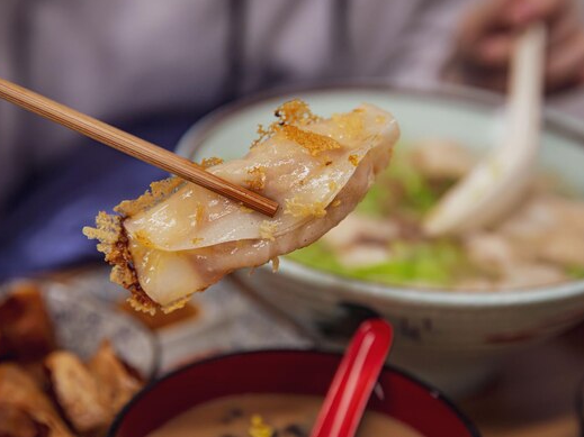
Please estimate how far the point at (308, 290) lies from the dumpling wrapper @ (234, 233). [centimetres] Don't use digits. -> Ten centimetres.
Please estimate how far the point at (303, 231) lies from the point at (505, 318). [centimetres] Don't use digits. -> Twelve centimetres.
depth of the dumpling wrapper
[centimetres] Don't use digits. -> Thirty centimetres.
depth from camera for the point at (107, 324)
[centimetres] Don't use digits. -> Forty-four centimetres.
